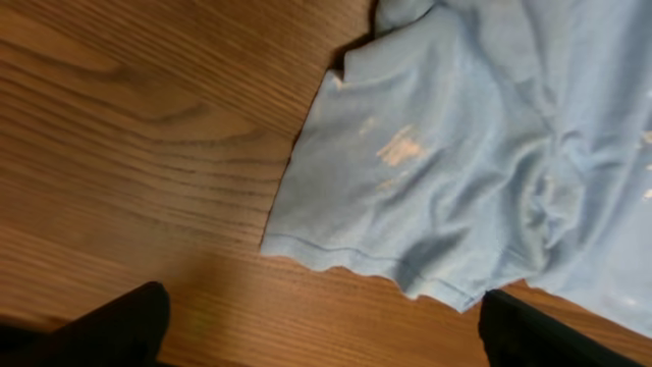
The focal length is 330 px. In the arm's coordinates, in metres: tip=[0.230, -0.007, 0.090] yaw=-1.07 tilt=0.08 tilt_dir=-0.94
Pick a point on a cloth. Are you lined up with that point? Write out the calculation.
Cloth: at (467, 182)
Spot straight below the gripper: (311, 167)
Gap right in the picture ≈ 0.090 m
Gap up in the picture ≈ -0.011 m
Picture right, in the arm's axes = (cos(yaw), sin(yaw)) = (cos(-1.07), sin(-1.07)) = (0.480, -0.877)
Picture up, in the arm's axes = (-sin(yaw), cos(yaw)) = (0.877, 0.480)
Move = gap right · picture right + gap up · picture up = 0.090 · (0.480, -0.877) + (-0.011) · (0.877, 0.480) = (0.034, -0.084) m
Goal = tip + move = (0.230, -0.007) + (0.034, -0.084) = (0.264, -0.091) m
Distance to move = √(0.034² + (-0.084)²) = 0.091 m
Lined up (within 0.02 m)? 0.091 ≥ 0.02, so no
